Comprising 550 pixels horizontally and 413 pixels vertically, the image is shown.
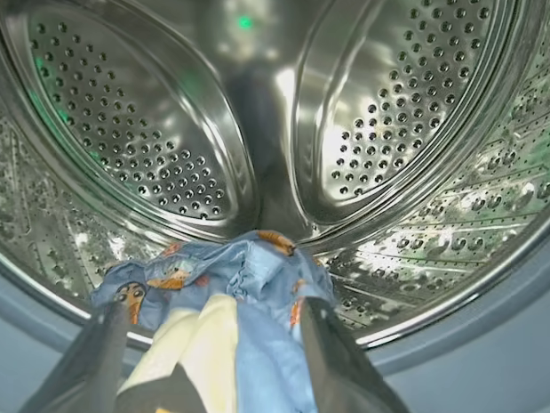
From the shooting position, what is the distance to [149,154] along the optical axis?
0.501 meters

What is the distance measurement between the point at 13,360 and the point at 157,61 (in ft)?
1.173

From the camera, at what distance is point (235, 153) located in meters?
0.505

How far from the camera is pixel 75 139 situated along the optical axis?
48.3 cm

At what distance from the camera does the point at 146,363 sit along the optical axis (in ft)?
0.697

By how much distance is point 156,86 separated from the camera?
47.1 centimetres

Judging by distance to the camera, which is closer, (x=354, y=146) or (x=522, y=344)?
(x=522, y=344)

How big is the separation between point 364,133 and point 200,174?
0.191 metres

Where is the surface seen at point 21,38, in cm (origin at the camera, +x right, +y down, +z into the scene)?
(-25.8, -17.2, 42.5)

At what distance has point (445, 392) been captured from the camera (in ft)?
0.643

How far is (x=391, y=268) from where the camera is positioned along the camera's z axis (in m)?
0.437

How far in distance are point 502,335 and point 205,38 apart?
14.72 inches

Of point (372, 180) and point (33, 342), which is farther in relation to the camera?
point (372, 180)

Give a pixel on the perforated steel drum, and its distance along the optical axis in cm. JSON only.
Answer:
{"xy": [155, 129], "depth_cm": 49.1}

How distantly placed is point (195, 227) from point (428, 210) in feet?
0.862

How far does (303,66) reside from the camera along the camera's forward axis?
0.453m

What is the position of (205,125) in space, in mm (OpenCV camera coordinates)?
(-79, -90, 490)
